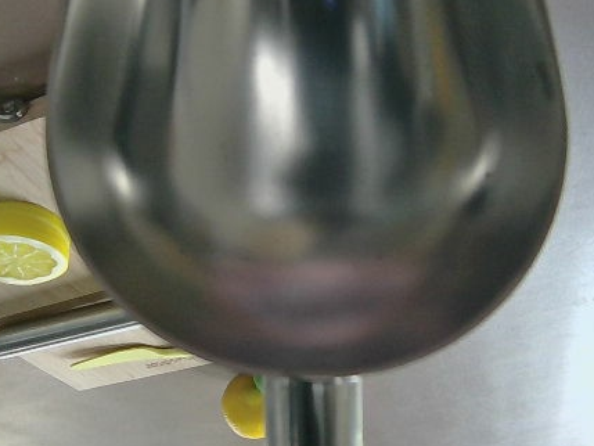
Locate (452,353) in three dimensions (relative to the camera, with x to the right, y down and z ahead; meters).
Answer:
(0.157, 0.133, 0.663)

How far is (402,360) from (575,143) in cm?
33.1

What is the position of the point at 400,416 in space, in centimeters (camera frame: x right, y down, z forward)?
(13.1, 24.6, 82.3)

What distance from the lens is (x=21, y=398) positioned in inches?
25.81

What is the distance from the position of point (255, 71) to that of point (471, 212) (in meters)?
0.04

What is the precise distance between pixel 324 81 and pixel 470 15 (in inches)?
1.19

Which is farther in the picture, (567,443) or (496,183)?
(567,443)

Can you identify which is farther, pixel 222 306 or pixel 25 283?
pixel 25 283

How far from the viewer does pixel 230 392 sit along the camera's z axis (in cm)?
62.1

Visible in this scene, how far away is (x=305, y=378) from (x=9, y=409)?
67.9 centimetres

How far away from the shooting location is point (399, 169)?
0.10 meters

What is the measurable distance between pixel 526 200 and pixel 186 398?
0.64 meters

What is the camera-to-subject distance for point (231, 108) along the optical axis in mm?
102

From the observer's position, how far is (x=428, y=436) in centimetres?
91.4

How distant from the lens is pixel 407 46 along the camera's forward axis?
0.346 ft

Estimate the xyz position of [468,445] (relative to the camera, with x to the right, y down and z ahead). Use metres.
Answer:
(0.254, 0.331, 0.969)

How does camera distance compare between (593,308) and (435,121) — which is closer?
(435,121)

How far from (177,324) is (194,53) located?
1.86 inches

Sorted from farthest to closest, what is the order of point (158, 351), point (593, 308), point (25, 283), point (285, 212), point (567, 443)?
point (567, 443) → point (593, 308) → point (158, 351) → point (25, 283) → point (285, 212)

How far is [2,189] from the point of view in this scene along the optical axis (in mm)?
350

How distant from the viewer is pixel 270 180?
10.1cm

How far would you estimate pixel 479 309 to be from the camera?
0.12 meters

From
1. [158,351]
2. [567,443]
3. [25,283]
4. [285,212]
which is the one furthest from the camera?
[567,443]
